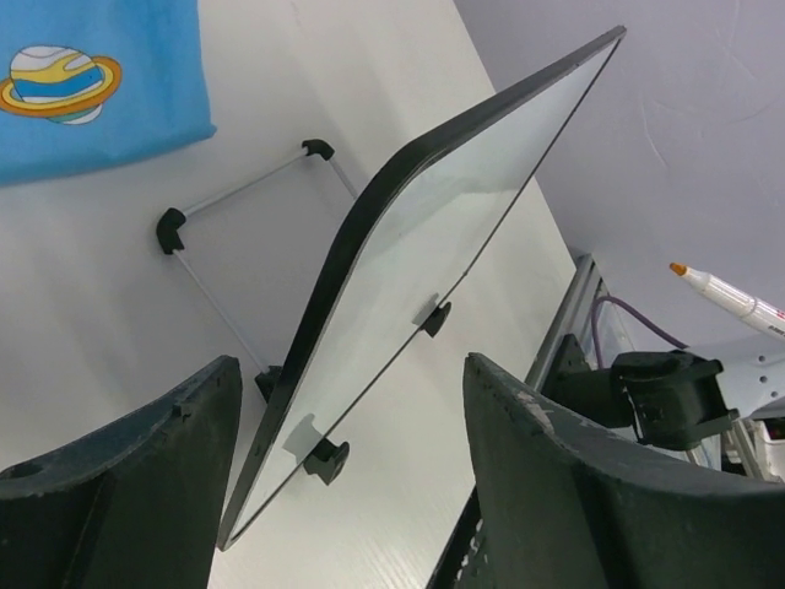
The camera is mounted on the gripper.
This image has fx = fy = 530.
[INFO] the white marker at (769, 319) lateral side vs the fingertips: right
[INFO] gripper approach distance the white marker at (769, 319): 31 millimeters
